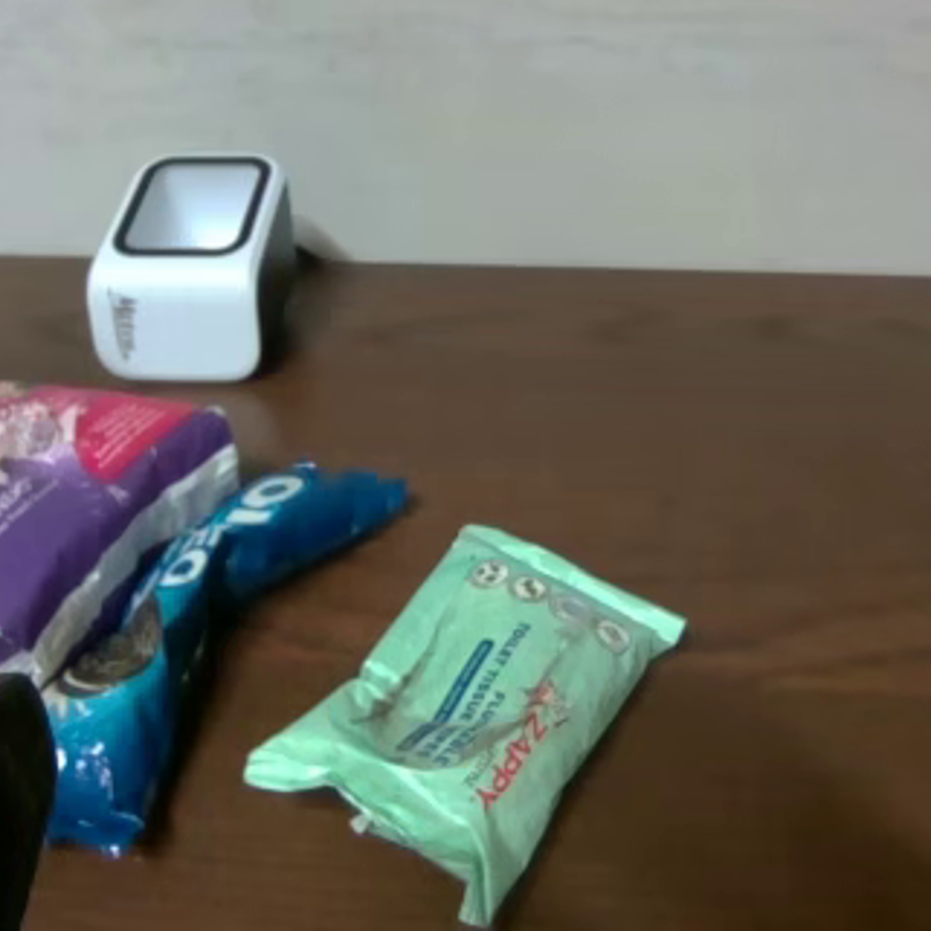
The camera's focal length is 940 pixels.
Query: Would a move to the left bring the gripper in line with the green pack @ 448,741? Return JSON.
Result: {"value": true}
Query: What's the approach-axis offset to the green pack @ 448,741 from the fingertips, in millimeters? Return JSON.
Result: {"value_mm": 124}
